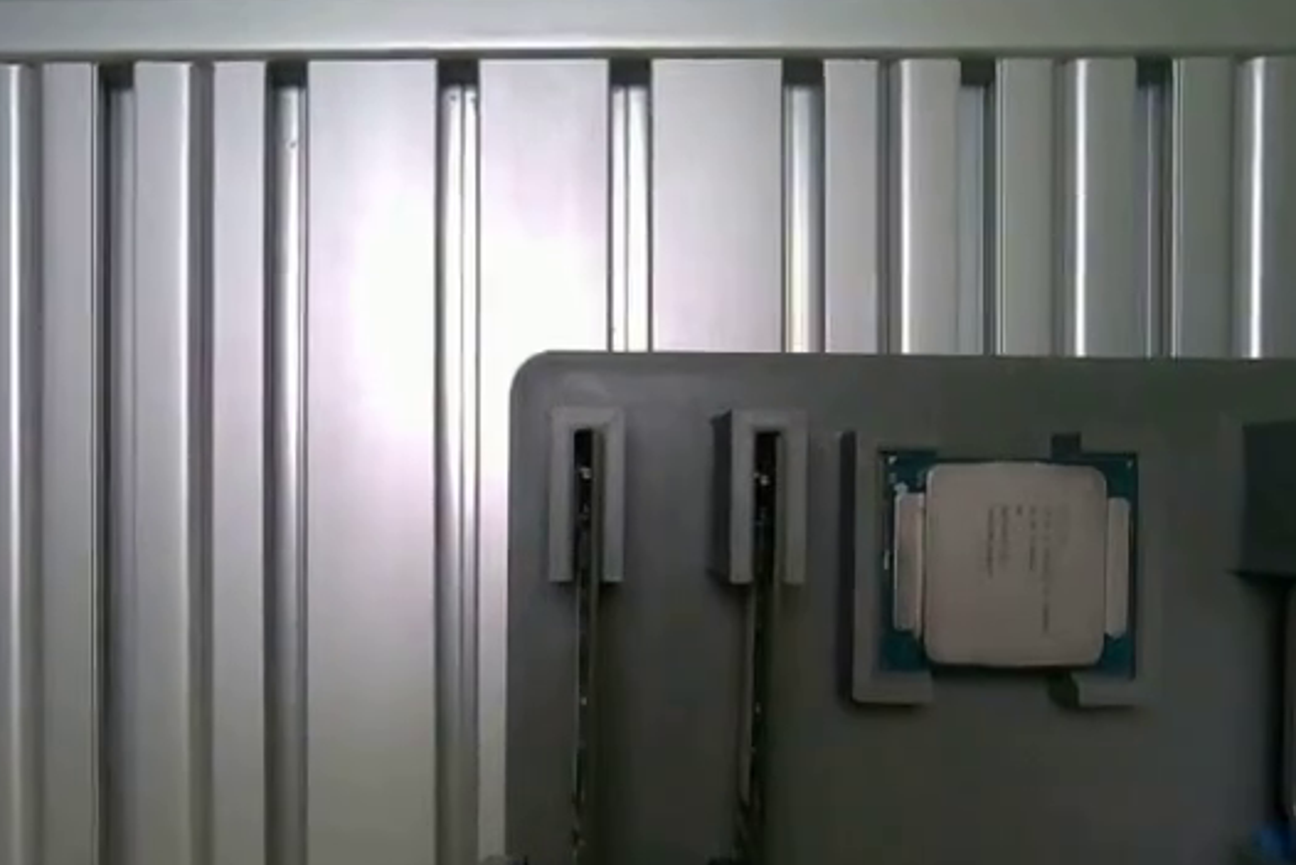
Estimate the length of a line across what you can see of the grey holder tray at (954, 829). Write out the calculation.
True size ≈ 17.0 cm
Edge pixels: (508, 725), (1277, 727)
Size in pixels = √((1277 - 508)² + (727 - 725)²) = 769 px
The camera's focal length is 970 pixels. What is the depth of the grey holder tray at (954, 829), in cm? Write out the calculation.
Depth = focal length · true size / size in pixels = 970 · 17.0 / 769 = 21.4 cm
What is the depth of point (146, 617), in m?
0.226
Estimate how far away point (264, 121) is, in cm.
22.6
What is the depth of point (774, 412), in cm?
19.3
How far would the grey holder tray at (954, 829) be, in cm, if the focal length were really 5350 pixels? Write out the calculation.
Depth = focal length · true size / size in pixels = 5350 · 17.0 / 769 = 118.3 cm
